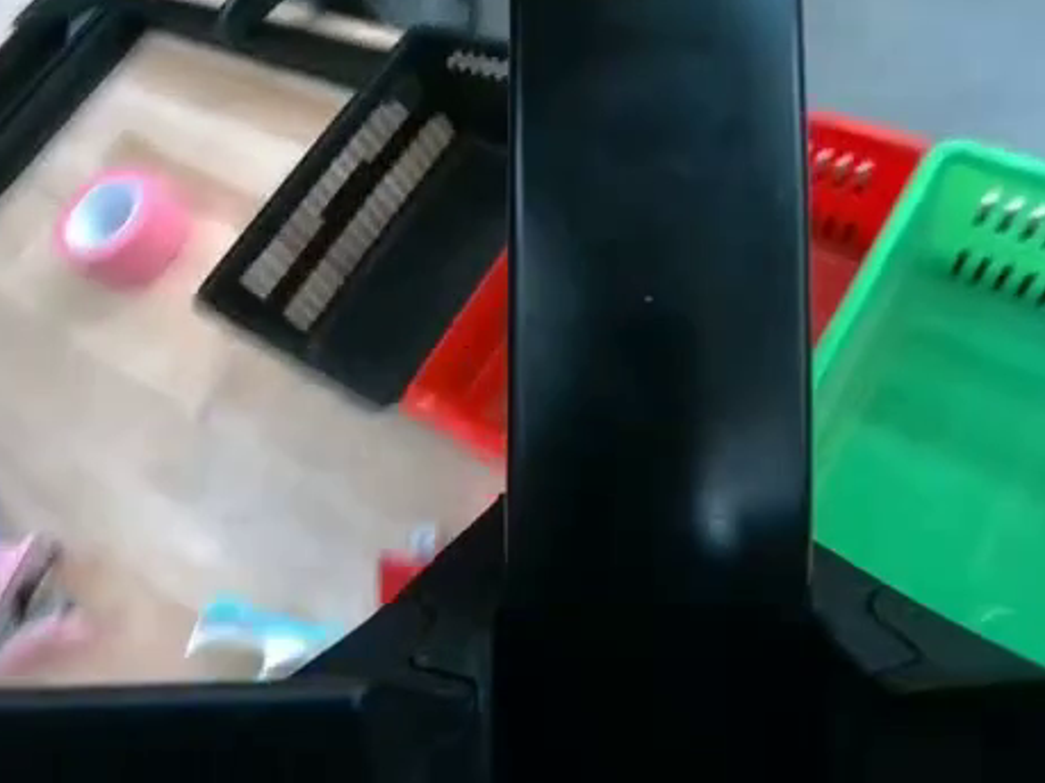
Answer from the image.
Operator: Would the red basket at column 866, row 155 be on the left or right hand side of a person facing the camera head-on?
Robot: left
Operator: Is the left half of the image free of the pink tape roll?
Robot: no
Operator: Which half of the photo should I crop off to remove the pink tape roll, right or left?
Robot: left
